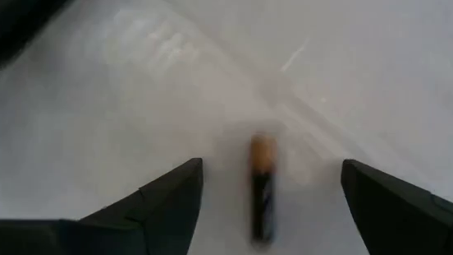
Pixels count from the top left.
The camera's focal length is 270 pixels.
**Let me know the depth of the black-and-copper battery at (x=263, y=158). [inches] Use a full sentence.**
From where the picture was taken, the black-and-copper battery at (x=263, y=158) is about 4.7 in away.

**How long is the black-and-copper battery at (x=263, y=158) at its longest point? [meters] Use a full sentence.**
The length of the black-and-copper battery at (x=263, y=158) is about 0.048 m.

